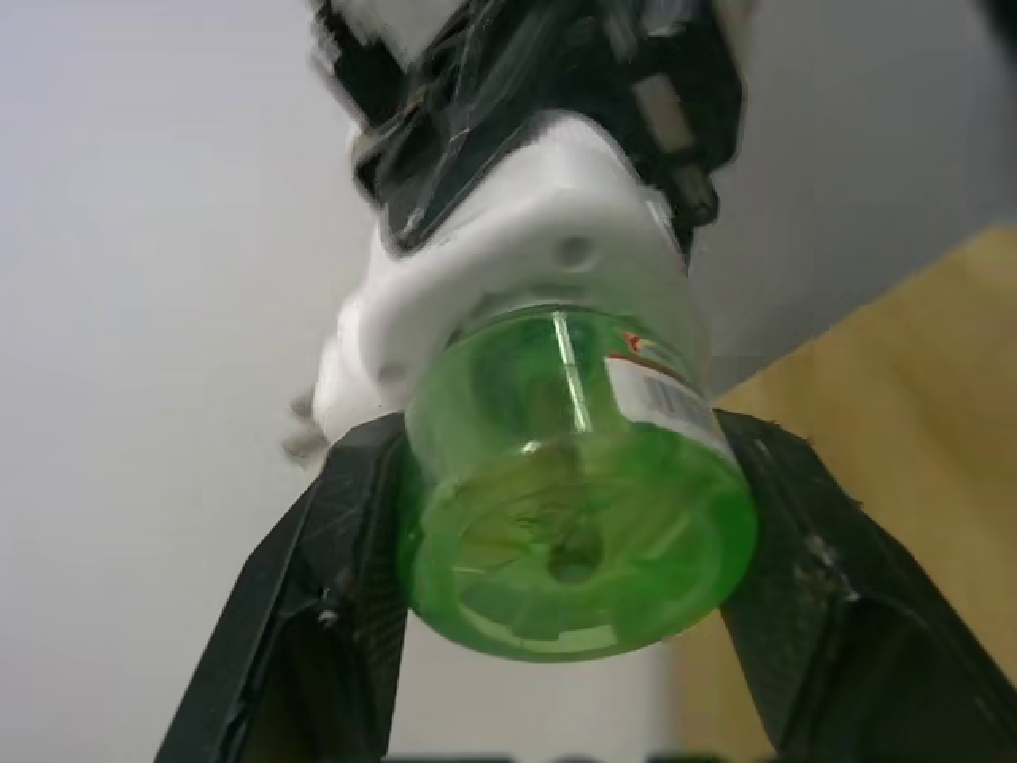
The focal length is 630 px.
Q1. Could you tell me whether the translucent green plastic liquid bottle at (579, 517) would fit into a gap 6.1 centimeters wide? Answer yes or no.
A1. Yes.

